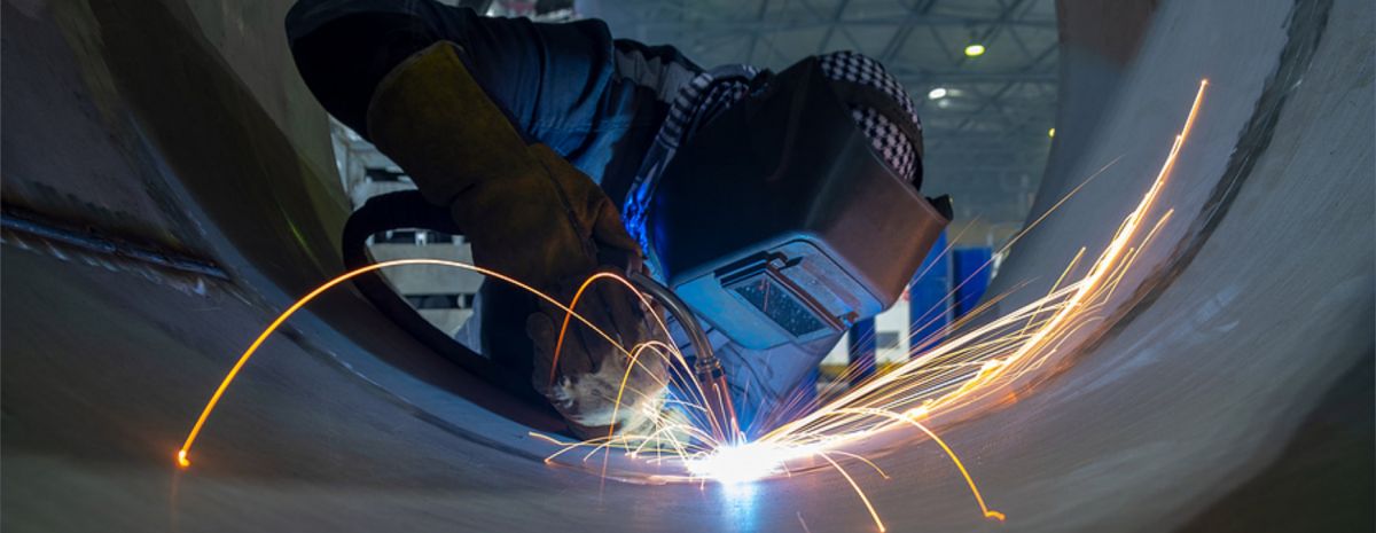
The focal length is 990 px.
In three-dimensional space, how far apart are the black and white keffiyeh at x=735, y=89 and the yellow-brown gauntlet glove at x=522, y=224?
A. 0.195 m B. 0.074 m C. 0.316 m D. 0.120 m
C
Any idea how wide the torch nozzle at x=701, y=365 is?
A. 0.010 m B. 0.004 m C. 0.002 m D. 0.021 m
D
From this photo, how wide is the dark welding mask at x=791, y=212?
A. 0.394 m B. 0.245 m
B
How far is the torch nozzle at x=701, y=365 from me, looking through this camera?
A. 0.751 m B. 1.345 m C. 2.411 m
A
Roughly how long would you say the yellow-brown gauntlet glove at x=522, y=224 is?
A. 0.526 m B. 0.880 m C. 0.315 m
C
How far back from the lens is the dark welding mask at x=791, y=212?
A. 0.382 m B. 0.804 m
B
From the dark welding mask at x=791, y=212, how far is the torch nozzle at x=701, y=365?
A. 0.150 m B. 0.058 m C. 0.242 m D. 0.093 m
A
